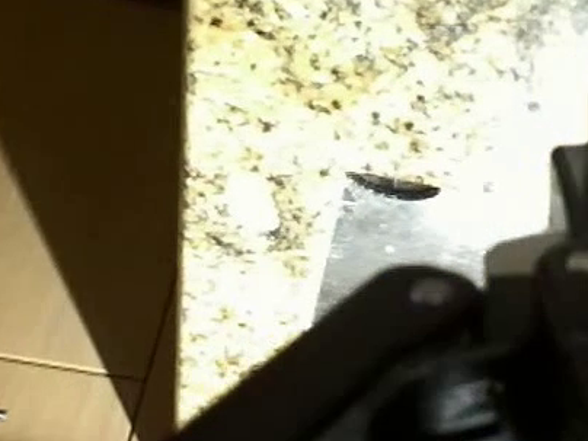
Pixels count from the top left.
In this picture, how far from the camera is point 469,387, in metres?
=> 0.118 metres
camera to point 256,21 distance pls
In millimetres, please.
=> 550 millimetres
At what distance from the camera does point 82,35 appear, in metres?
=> 1.686 metres
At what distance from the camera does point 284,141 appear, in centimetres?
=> 63.5 centimetres
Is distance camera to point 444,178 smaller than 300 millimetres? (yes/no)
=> No
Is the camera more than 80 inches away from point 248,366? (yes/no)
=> No
